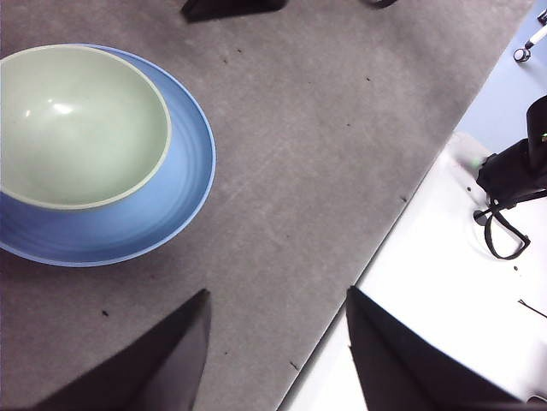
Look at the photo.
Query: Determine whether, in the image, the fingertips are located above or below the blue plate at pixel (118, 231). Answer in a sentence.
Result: In the image, the fingertips are below the blue plate at pixel (118, 231).
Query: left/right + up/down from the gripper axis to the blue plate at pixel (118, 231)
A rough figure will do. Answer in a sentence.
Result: In the gripper frame, pointing the fingers straight at the blue plate at pixel (118, 231) calls for a shift of 12 cm to the left and 5 cm down.
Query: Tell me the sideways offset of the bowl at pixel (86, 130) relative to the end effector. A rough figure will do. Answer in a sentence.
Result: The side-to-side move that centers the gripper on the bowl at pixel (86, 130) is 15 cm to the left.
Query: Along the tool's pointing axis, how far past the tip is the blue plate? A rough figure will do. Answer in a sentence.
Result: The axial distance from the jaws to the blue plate is 16 cm.
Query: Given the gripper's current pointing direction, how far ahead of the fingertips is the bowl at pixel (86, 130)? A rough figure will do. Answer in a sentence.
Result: Measured along the approach axis, the fingertips are short of the bowl at pixel (86, 130) by 20 cm.
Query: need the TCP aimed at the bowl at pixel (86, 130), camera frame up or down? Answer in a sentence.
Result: Aiming the end effector at the bowl at pixel (86, 130) requires, in the camera image, a move up.
